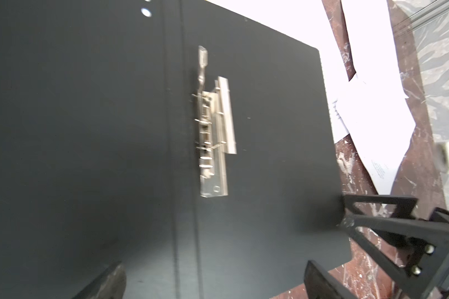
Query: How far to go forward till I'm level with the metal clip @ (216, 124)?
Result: 0.108 meters.
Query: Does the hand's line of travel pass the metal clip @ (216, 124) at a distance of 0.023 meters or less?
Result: No.
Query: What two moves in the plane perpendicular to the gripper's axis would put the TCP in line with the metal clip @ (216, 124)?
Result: Right: 0.004 meters, up: 0.043 meters.
